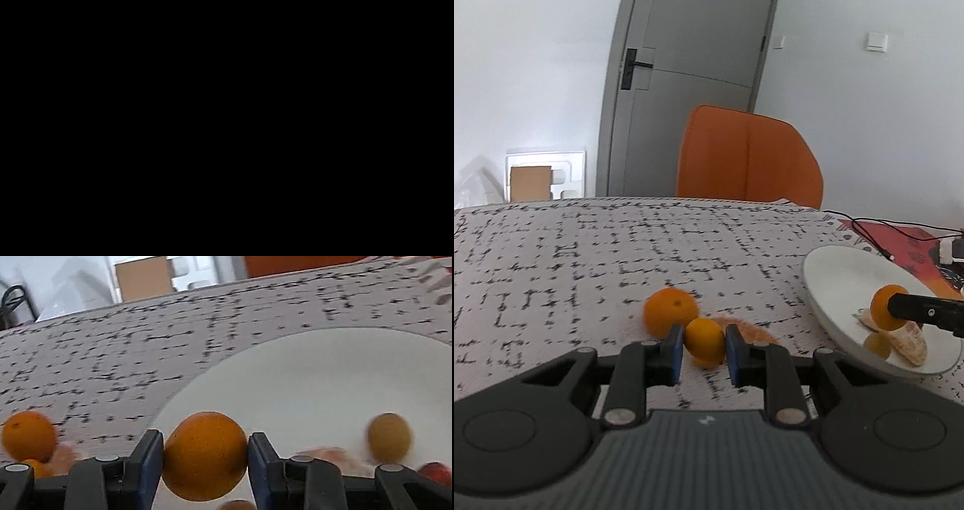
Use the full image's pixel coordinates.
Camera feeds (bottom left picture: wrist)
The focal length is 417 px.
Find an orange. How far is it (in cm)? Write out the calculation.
Pixel: (205, 456)
Opposite edges: (204, 411), (204, 500)
Size in pixels = 500 - 411 = 89 px
Physical size ≈ 2.9 cm
Depth = focal length · physical size / size in pixels = 417 · 2.9 / 89 = 13.6 cm
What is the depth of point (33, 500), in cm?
8.3
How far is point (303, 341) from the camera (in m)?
0.277
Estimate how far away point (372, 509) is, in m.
0.083
